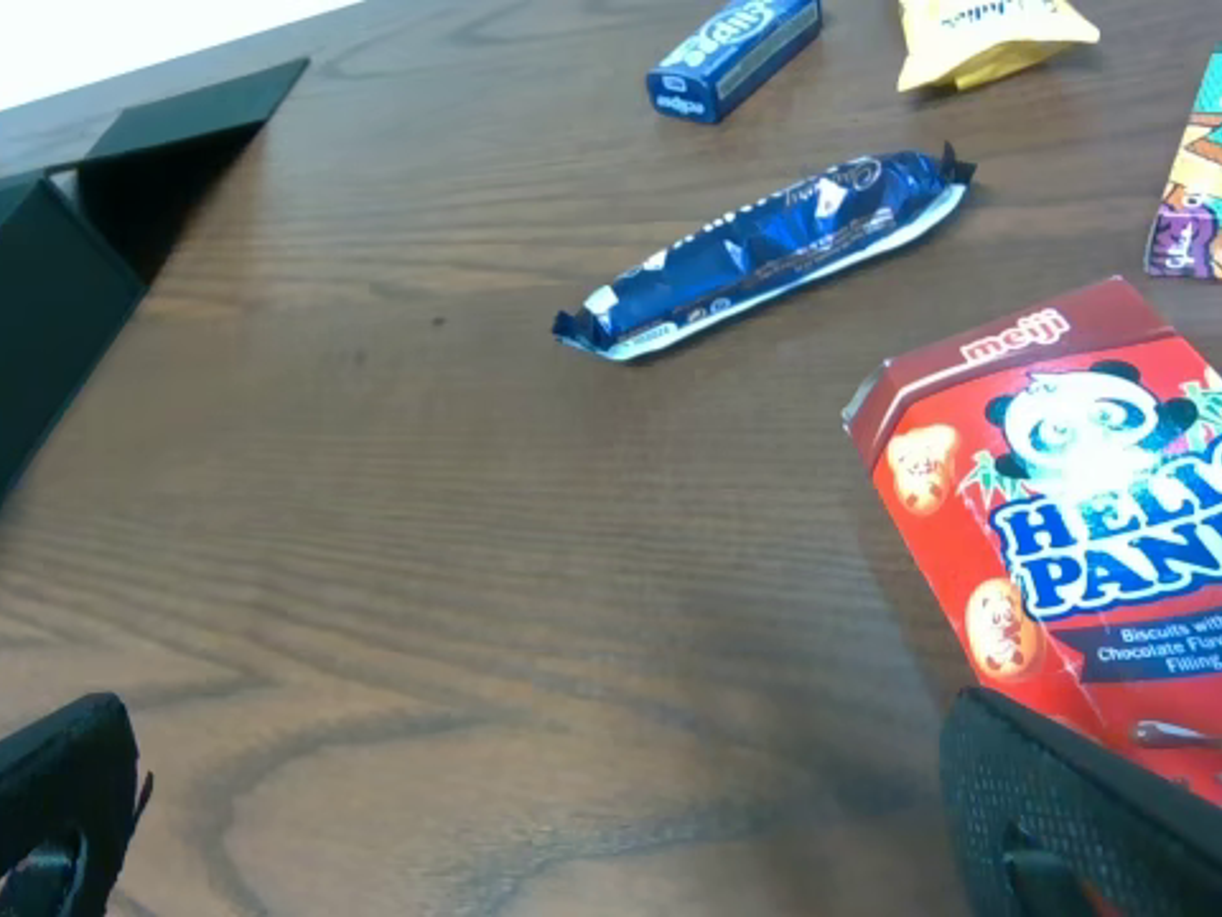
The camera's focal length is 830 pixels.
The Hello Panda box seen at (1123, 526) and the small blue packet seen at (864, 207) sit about 14.5 cm from each other.
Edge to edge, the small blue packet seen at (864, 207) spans 3.1 cm.
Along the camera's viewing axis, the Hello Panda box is 16.4 cm out.
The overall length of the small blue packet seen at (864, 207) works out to 14.6 cm.
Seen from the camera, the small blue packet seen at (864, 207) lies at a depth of 27.3 cm.
